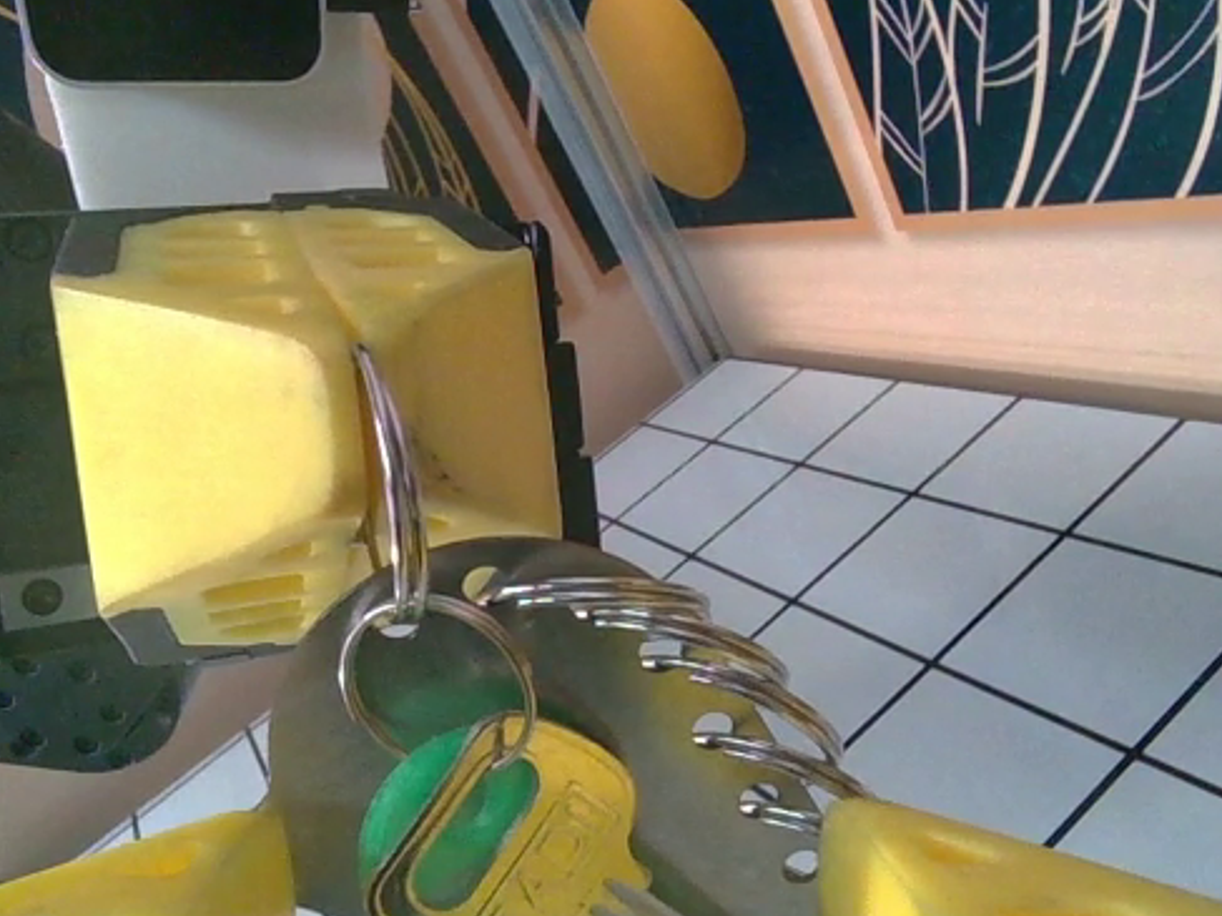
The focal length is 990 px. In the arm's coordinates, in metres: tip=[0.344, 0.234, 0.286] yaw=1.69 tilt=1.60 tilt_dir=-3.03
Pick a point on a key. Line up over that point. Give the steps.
Key: at (508, 859)
Spot straight below the gripper: (553, 858)
Gap right in the picture ≈ -0.004 m
Gap up in the picture ≈ 0.000 m
Picture right, in the arm's axes = (cos(yaw), sin(yaw)) = (cos(1.69), sin(1.69)) = (-0.119, 0.993)
Picture up, in the arm's axes = (-sin(yaw), cos(yaw)) = (-0.993, -0.119)
Move = gap right × picture right + gap up × picture up = -0.004 × (-0.119, 0.993) + 0.000 × (-0.993, -0.119) = (0.000, -0.004) m
New position = tip + move = (0.344, 0.234) + (0.000, -0.004) = (0.344, 0.230) m
Distance to move = √(0.000² + (-0.004)²) = 0.004 m
Lined up to begin with (within 0.02 m)? 0.004 < 0.02, so yes
